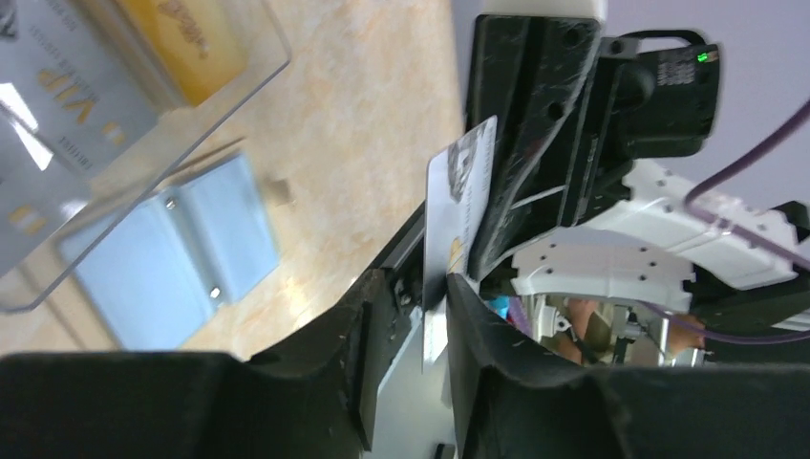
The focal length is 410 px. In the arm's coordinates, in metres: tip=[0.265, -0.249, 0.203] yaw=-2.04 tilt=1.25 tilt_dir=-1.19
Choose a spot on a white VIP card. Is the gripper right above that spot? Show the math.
White VIP card: at (459, 167)
Going straight down, the gripper lands at: (113, 251)
Offset right in the picture ≈ -0.003 m
Offset up in the picture ≈ 0.040 m
Picture right, in the arm's axes = (cos(yaw), sin(yaw)) = (cos(-2.04), sin(-2.04)) = (-0.452, -0.892)
Picture up, in the arm's axes = (-sin(yaw), cos(yaw)) = (0.892, -0.452)
Move = offset right * picture right + offset up * picture up = -0.003 * (-0.452, -0.892) + 0.040 * (0.892, -0.452) = (0.037, -0.015) m
New position = tip + move = (0.265, -0.249) + (0.037, -0.015) = (0.302, -0.264) m
Length of the move = sqrt(0.037^2 + (-0.015)^2) = 0.040 m
Lined up (within 0.02 m)? 0.040 >= 0.02, so no
